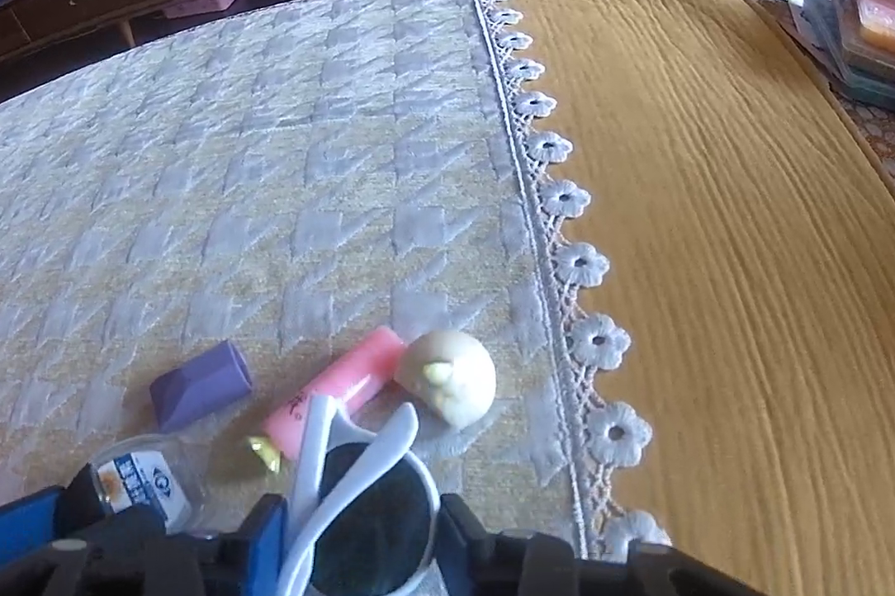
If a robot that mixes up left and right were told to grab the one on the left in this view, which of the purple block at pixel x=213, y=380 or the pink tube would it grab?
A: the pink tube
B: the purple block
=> A
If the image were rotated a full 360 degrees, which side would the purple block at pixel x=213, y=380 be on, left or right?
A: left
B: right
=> A
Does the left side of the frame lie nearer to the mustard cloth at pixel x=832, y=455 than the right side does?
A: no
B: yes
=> A
